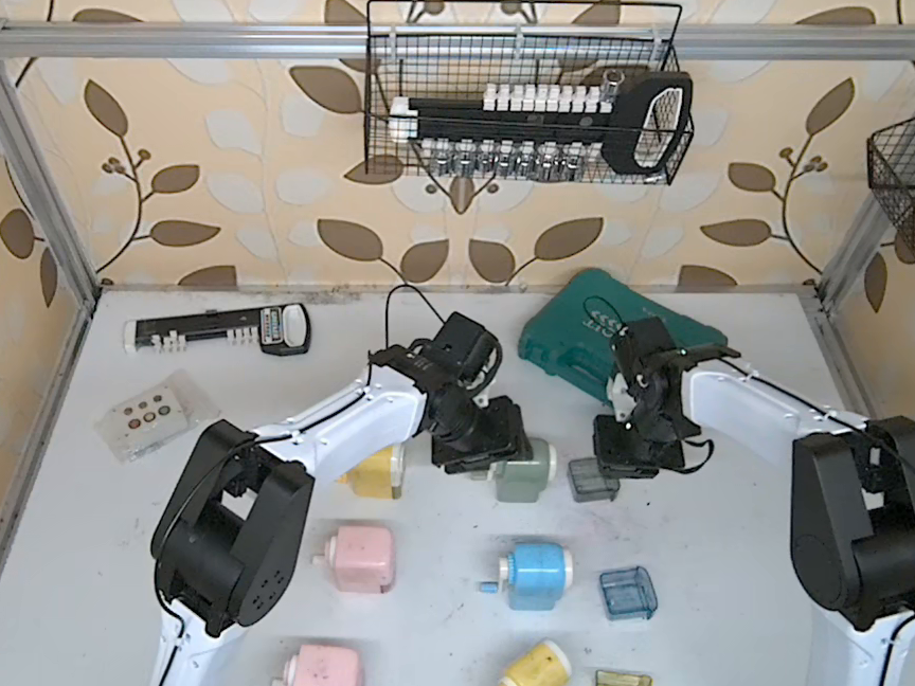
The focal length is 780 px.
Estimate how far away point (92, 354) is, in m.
1.17
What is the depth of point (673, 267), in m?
1.23
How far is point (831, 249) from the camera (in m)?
1.20
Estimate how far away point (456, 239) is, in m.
1.19
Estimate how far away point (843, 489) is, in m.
0.55
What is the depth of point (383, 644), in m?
0.89
